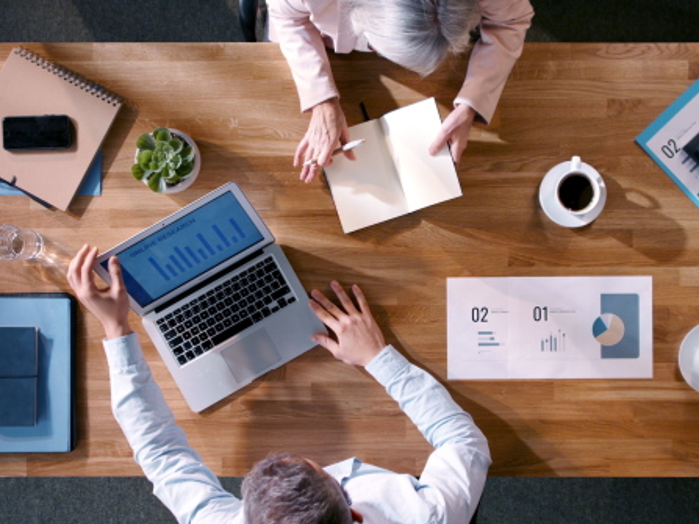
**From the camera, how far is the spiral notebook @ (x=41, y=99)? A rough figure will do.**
1.84 m

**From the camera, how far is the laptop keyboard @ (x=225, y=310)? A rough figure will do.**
1.83 m

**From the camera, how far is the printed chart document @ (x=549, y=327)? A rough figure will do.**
1.88 m

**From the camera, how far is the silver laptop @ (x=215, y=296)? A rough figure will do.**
1.82 m

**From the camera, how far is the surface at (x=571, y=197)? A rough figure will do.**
1.87 m

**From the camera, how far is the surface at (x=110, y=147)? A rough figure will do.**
1.86 m

